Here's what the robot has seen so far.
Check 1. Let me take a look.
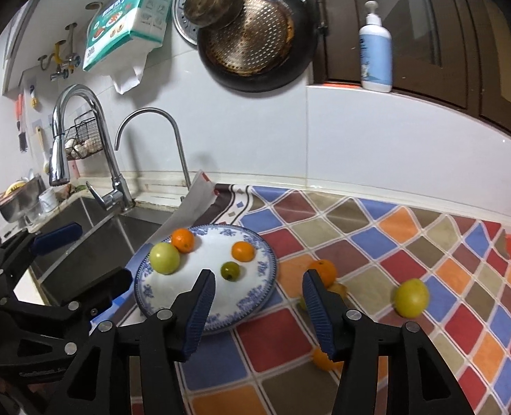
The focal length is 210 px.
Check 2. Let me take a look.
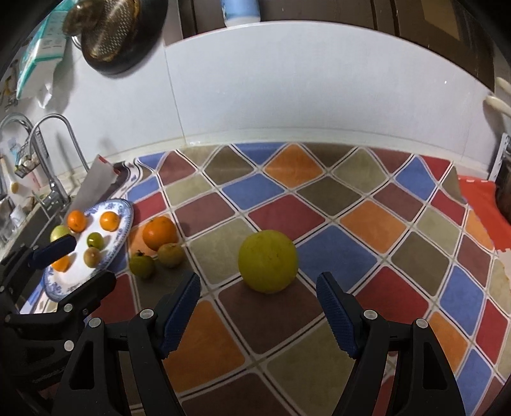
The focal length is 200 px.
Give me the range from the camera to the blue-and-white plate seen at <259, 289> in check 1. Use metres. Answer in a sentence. Measured from the camera, the blue-and-white plate seen at <259, 289> in check 1 is 0.26 meters away.
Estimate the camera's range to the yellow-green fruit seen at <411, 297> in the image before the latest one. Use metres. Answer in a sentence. The depth at the yellow-green fruit seen at <411, 297> in the image before the latest one is 0.19 meters.
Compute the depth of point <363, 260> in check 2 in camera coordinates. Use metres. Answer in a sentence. The camera's distance to point <363, 260> in check 2 comes out to 0.17 meters.
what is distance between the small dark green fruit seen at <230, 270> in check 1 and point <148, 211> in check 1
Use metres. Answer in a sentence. A string stretched from the small dark green fruit seen at <230, 270> in check 1 to point <148, 211> in check 1 would measure 0.36 meters.
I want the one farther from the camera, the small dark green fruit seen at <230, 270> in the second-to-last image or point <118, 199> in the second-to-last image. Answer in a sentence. Between the small dark green fruit seen at <230, 270> in the second-to-last image and point <118, 199> in the second-to-last image, the more distant from the lens is point <118, 199> in the second-to-last image.
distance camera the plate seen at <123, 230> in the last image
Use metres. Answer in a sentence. From the lens, the plate seen at <123, 230> in the last image is about 0.23 meters away.
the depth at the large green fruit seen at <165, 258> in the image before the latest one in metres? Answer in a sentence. The distance between the lens and the large green fruit seen at <165, 258> in the image before the latest one is 0.29 meters.
